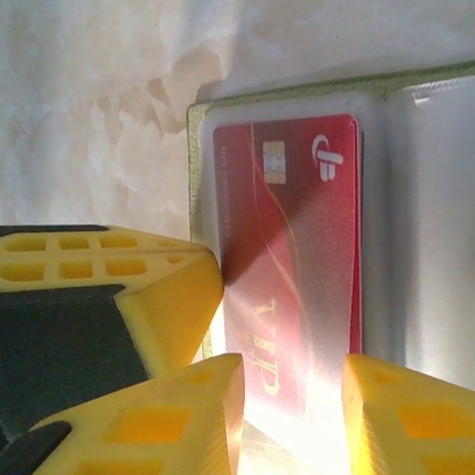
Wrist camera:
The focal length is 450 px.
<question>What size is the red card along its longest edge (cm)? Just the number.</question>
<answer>8.2</answer>
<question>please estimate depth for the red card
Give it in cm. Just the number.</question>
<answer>11.3</answer>
